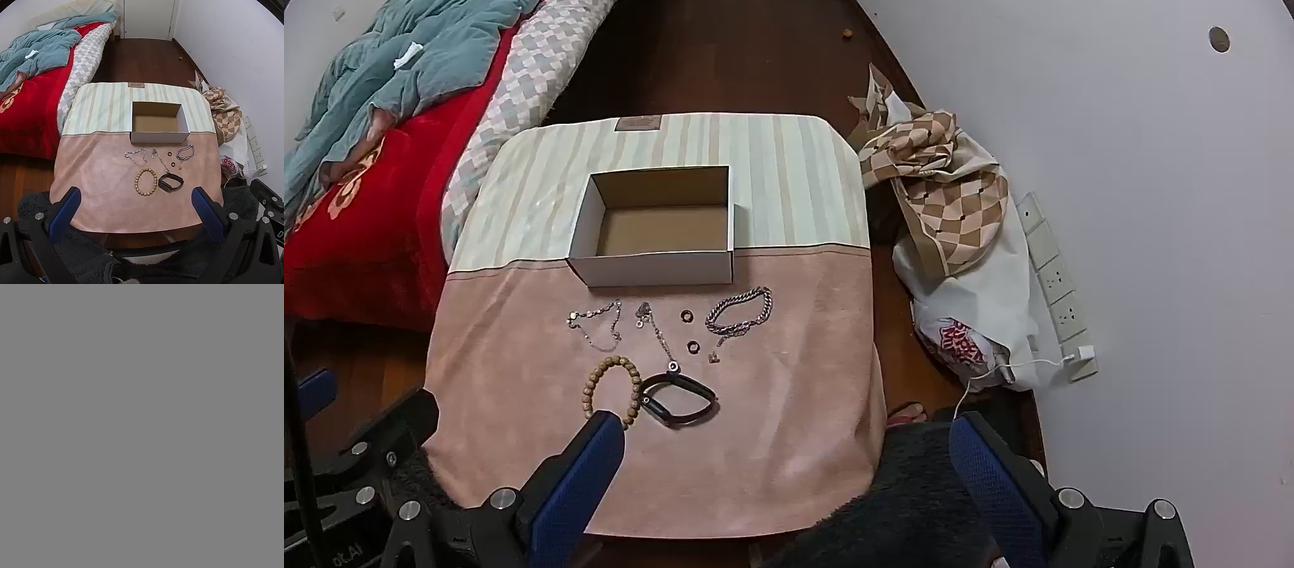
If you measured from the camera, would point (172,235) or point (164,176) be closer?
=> Point (164,176)
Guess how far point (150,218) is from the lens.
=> 33.7 centimetres
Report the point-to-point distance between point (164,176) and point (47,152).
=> 57.1 centimetres
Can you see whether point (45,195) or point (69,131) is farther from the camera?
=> Point (69,131)
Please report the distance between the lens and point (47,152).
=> 55.6 centimetres
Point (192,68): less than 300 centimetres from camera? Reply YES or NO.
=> YES
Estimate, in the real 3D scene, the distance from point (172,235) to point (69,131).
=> 82.8 centimetres
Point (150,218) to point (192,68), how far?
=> 179.8 centimetres
